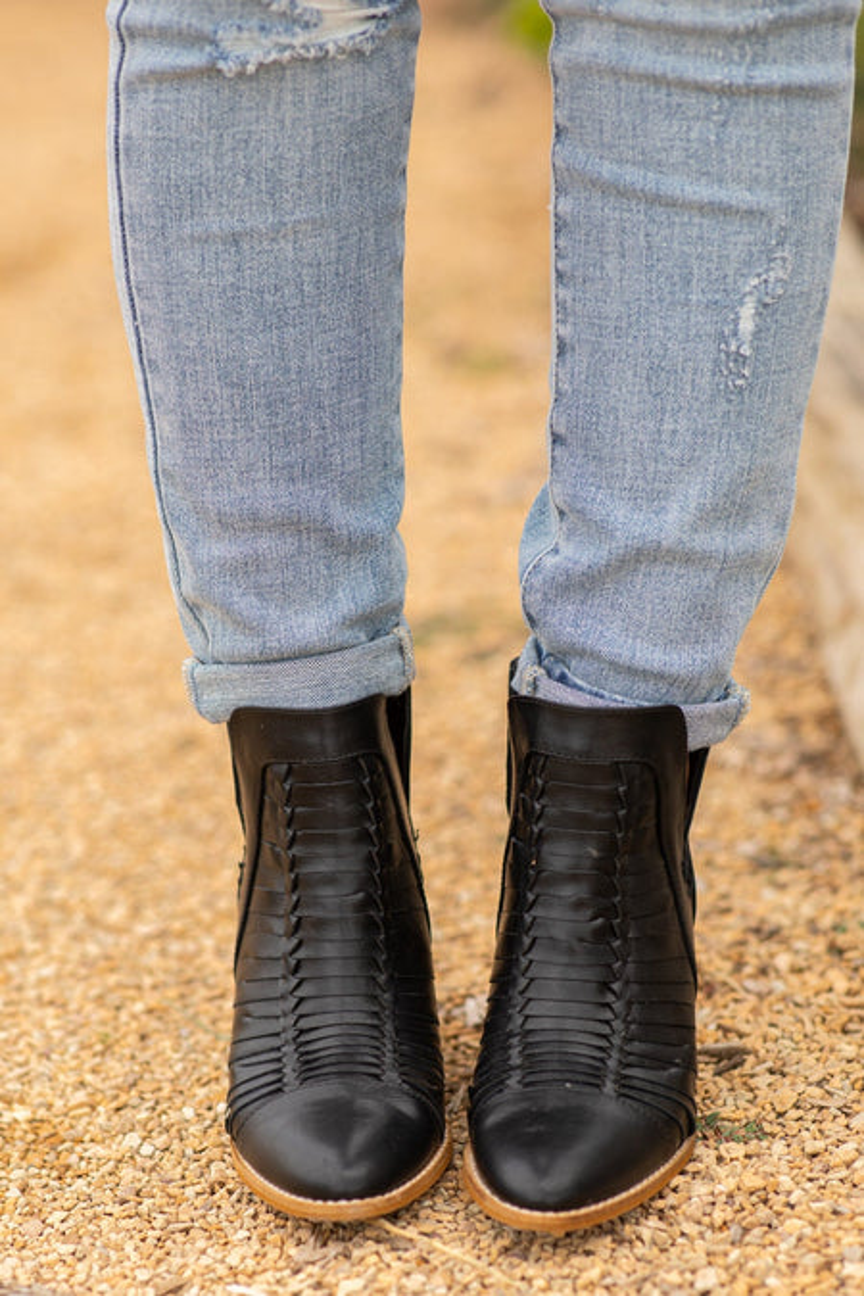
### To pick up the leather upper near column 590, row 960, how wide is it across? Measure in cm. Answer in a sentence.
A gripper closing on the leather upper near column 590, row 960 needs an opening of about 8.7 cm.

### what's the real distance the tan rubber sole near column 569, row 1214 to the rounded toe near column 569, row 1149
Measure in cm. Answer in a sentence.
As the crow flies, the tan rubber sole near column 569, row 1214 to the rounded toe near column 569, row 1149 is 2.7 cm.

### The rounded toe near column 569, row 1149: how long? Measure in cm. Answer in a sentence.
Along its longest axis, the rounded toe near column 569, row 1149 measures 8.7 cm.

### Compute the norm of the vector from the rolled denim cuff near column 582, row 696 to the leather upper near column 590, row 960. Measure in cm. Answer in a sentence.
The leather upper near column 590, row 960 lies at a distance from the rolled denim cuff near column 582, row 696 of about 11.7 cm.

